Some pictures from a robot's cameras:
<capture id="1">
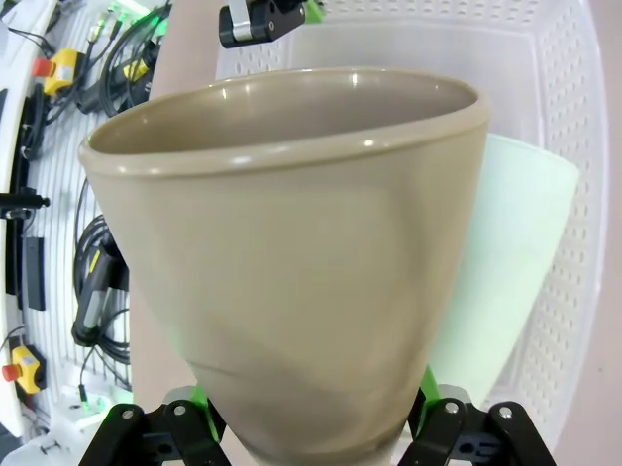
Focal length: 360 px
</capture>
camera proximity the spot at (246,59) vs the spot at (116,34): spot at (246,59)
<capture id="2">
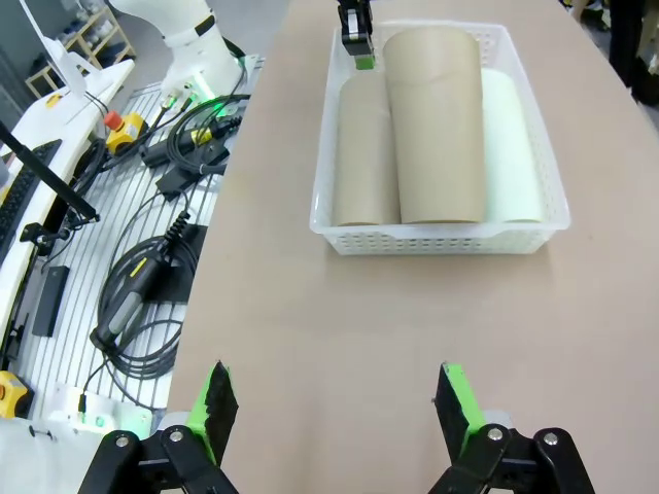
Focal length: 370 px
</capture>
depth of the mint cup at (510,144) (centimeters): 28
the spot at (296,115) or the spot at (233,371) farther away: spot at (296,115)
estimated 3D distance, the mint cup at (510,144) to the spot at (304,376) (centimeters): 27
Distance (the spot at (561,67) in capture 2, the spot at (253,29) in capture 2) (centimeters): 235
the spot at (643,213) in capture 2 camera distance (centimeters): 31
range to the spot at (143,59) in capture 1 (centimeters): 48
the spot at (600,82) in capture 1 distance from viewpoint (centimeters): 13
